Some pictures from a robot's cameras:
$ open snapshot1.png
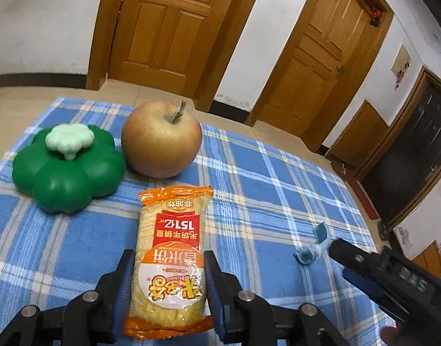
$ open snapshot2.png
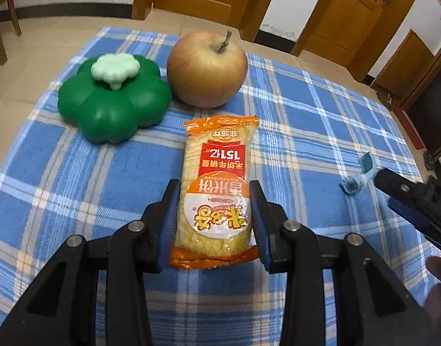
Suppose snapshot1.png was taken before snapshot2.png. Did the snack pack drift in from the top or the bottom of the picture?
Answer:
The bottom.
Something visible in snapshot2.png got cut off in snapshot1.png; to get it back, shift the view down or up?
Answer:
Down.
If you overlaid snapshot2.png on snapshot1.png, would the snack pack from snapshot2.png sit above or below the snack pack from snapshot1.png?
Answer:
Above.
